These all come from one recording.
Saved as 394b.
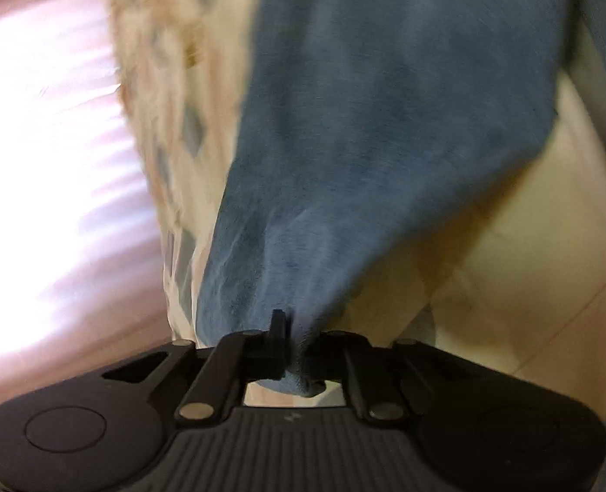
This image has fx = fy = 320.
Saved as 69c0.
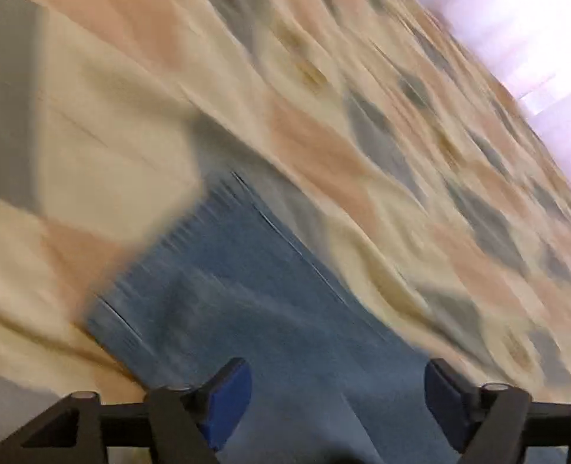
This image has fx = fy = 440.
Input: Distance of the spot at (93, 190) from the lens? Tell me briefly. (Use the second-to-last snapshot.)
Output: Looks like 1.37 metres.
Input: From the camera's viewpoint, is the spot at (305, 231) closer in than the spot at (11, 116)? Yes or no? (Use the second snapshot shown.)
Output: no
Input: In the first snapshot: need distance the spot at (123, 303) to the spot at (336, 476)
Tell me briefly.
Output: Roughly 1.77 metres.
